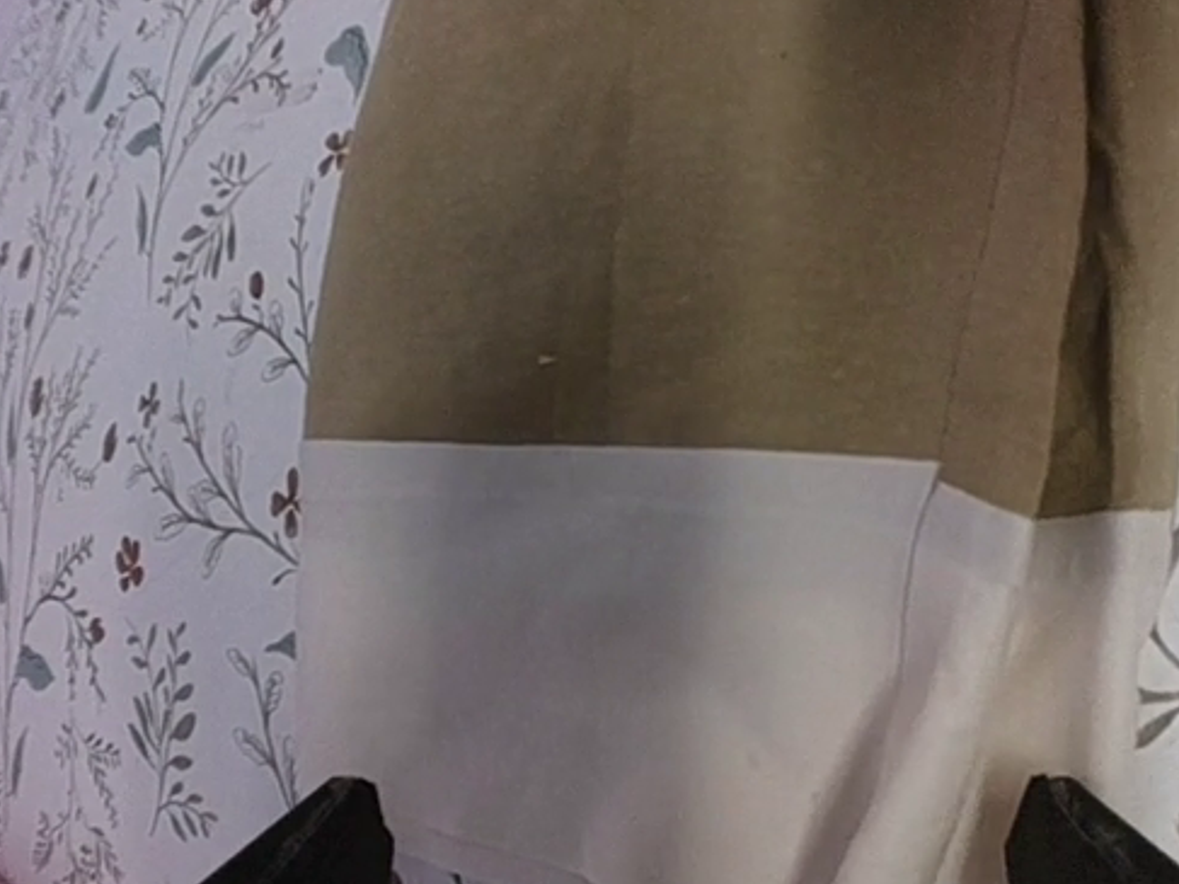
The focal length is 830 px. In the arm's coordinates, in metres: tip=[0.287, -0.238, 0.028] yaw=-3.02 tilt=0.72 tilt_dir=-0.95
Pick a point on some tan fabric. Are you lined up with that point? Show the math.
Tan fabric: pixel (729, 136)
Where the gripper would land if lowered vertically: (765, 782)
Error right in the picture ≈ -0.001 m
Error up in the picture ≈ 0.100 m
Picture right, in the arm's axes = (cos(yaw), sin(yaw)) = (cos(-3.02), sin(-3.02)) = (-0.993, -0.121)
Picture up, in the arm's axes = (-sin(yaw), cos(yaw)) = (0.121, -0.993)
Move = error right × picture right + error up × picture up = -0.001 × (-0.993, -0.121) + 0.100 × (0.121, -0.993) = (0.013, -0.099) m
Goal = tip + move = (0.287, -0.238) + (0.013, -0.099) = (0.300, -0.337) m
Distance to move = √(0.013² + (-0.099)²) = 0.100 m
Lined up (within 0.02 m)? 0.100 ≥ 0.02, so no
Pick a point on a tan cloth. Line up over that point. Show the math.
Tan cloth: pixel (766, 238)
Where the gripper would land if lowered vertically: (765, 782)
Error right in the picture ≈ 0.004 m
Error up in the picture ≈ 0.082 m
Picture right, in the arm's axes = (cos(yaw), sin(yaw)) = (cos(-3.02), sin(-3.02)) = (-0.993, -0.121)
Picture up, in the arm's axes = (-sin(yaw), cos(yaw)) = (0.121, -0.993)
Move = error right × picture right + error up × picture up = 0.004 × (-0.993, -0.121) + 0.082 × (0.121, -0.993) = (0.006, -0.082) m
Goal = tip + move = (0.287, -0.238) + (0.006, -0.082) = (0.293, -0.320) m
Distance to move = √(0.006² + (-0.082)²) = 0.082 m
Lined up before moving (within 0.02 m)? 0.082 ≥ 0.02, so no
